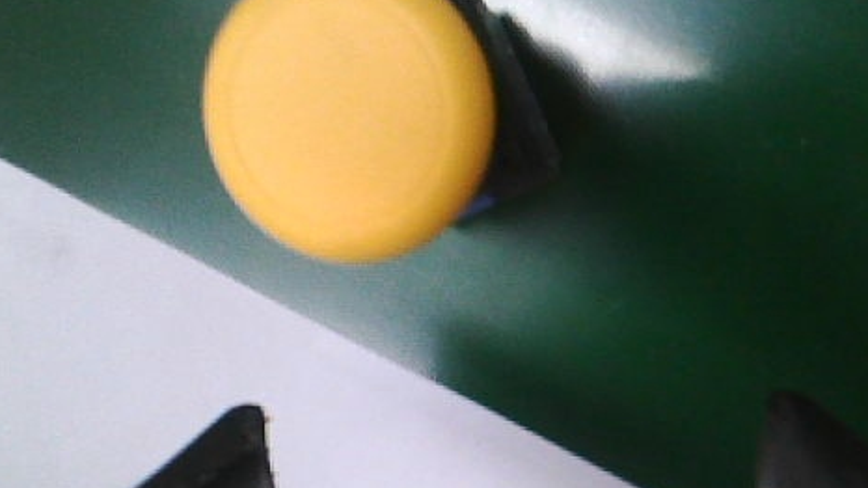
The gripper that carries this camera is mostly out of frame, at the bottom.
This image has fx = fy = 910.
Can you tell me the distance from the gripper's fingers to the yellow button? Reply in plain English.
Straight-line range from the fingertips to the yellow button: 0.051 metres.
